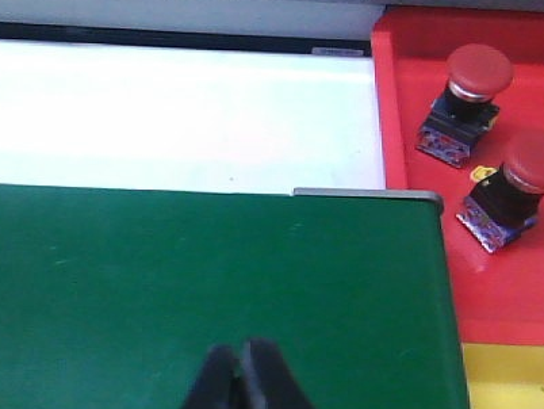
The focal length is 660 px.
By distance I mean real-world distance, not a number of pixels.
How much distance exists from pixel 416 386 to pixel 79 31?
353 millimetres

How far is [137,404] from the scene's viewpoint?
0.283 meters

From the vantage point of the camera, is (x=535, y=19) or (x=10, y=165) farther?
(x=535, y=19)

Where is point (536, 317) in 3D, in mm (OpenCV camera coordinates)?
(151, 65, 393)

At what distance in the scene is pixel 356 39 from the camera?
50.1 centimetres

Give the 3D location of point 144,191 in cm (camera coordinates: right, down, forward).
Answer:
(-6.6, -0.7, 34.0)

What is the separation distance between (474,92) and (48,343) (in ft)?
0.878

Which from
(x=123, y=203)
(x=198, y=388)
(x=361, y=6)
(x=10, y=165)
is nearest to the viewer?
(x=198, y=388)

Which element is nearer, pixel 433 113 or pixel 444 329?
pixel 444 329

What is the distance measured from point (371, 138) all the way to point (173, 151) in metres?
0.135

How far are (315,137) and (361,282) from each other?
0.159m

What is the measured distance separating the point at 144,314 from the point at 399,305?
0.395 ft

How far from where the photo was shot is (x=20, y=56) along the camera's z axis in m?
0.477

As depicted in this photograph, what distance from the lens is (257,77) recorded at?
0.484 m

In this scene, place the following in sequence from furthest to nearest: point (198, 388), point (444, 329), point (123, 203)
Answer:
point (123, 203) > point (444, 329) > point (198, 388)

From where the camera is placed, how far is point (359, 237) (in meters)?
0.337

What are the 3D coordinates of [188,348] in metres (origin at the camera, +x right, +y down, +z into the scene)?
(-0.038, 0.065, 0.298)

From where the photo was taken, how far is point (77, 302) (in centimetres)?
30.6

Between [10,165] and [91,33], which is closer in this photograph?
[10,165]

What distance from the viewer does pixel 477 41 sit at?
19.10 inches

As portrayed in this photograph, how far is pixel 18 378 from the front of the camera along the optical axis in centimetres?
28.4

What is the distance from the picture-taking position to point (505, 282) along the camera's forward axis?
404 millimetres

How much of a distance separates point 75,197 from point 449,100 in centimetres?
22.8
